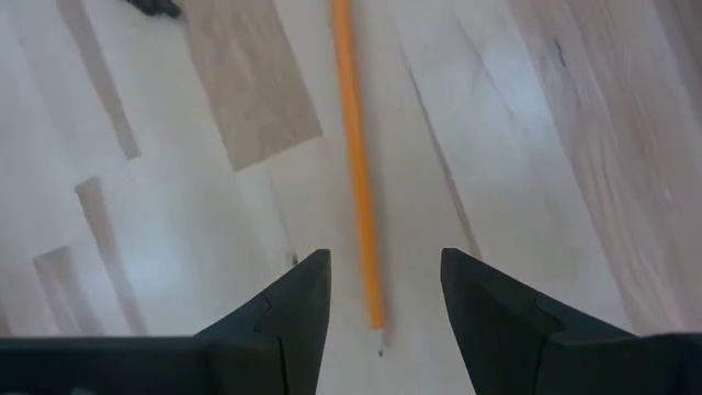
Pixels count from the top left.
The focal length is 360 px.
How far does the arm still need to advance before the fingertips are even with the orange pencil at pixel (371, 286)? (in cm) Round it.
3 cm
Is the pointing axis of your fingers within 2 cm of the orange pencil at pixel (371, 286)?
No
